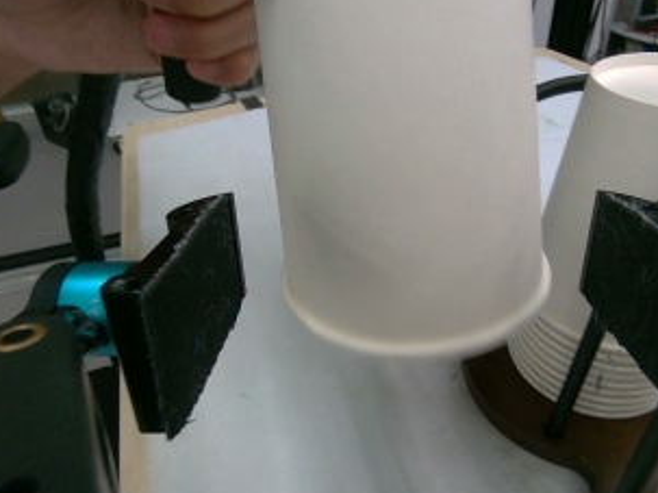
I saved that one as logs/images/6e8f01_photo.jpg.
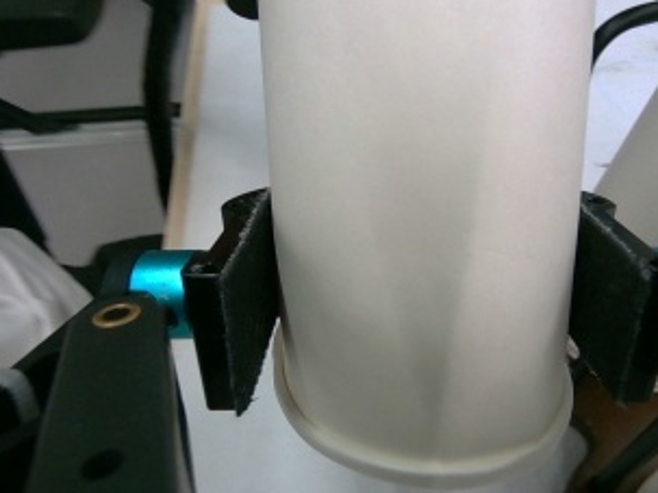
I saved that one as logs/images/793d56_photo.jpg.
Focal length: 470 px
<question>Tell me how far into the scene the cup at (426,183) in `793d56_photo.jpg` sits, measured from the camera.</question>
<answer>About 7.2 cm</answer>
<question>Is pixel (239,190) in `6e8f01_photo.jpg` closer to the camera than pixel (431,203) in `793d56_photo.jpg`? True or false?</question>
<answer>False</answer>
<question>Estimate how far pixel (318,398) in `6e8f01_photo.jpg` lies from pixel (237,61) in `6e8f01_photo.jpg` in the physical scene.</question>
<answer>About 15.4 cm</answer>
